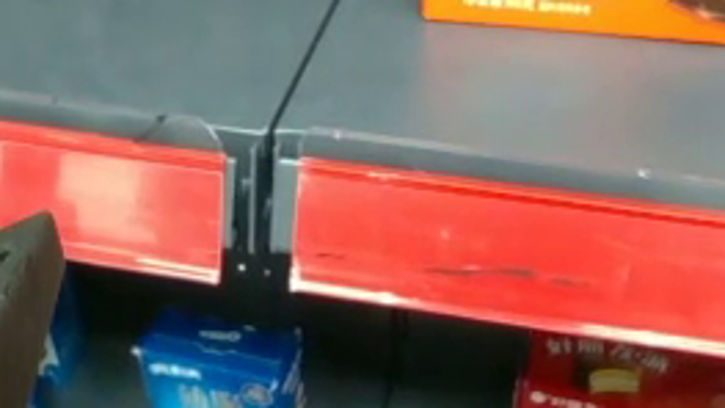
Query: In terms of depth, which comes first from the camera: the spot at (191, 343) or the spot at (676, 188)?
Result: The spot at (676, 188)
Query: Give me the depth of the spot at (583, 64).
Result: About 0.32 m
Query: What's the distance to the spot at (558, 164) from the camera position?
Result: About 0.27 m
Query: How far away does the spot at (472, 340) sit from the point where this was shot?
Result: About 0.77 m
